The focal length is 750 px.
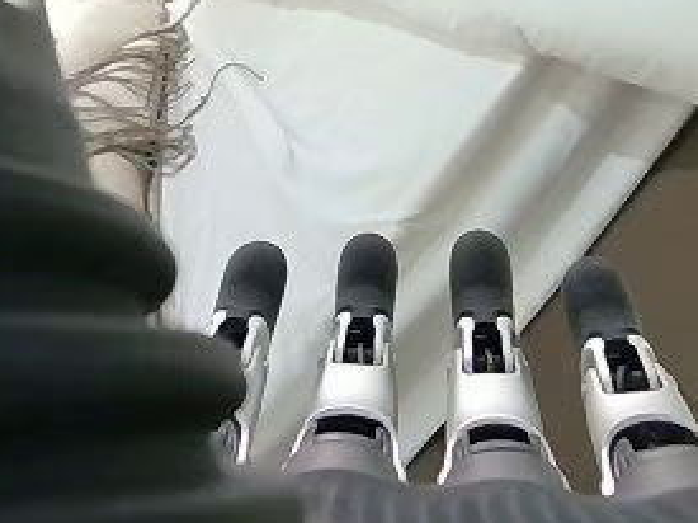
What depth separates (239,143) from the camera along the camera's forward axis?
38.28 inches

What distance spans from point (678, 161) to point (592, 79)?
102 mm

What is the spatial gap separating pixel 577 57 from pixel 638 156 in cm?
12.0

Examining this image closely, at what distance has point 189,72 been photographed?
49.90 inches

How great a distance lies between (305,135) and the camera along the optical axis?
83.6 centimetres

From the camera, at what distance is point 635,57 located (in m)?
0.499

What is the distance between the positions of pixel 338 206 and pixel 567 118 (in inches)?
9.24

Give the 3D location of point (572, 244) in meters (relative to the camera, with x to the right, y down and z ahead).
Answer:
(0.192, -0.014, 0.650)

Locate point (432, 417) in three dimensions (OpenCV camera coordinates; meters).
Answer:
(0.079, 0.148, 0.734)

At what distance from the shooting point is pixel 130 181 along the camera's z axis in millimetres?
1086

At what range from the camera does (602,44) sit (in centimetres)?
50.9

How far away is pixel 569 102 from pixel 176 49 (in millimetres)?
959

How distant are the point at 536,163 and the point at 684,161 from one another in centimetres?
11.6

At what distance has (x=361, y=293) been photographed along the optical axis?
0.157m

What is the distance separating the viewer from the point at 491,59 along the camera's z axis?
2.022 ft

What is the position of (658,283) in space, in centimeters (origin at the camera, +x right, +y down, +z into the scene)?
(24.5, 1.7, 60.0)

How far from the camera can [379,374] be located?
0.143 m

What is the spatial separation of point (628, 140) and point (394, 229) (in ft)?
0.672
